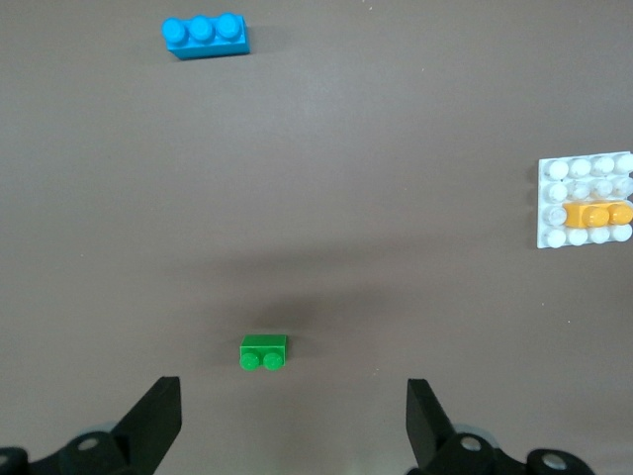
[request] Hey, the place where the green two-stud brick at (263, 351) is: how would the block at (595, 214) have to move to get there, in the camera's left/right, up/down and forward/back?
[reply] 0.452 m left, 0.191 m down and 0.023 m forward
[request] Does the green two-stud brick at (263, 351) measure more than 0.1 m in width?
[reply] nope
